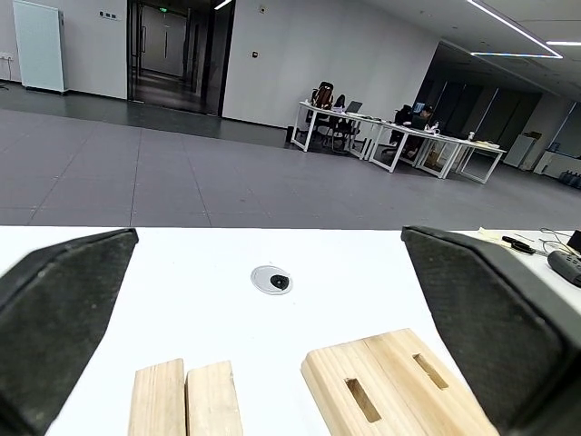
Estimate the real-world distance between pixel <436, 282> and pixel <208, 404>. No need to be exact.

208mm

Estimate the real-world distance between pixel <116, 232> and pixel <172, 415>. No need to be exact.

177mm

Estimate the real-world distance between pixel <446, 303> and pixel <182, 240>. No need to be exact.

409mm

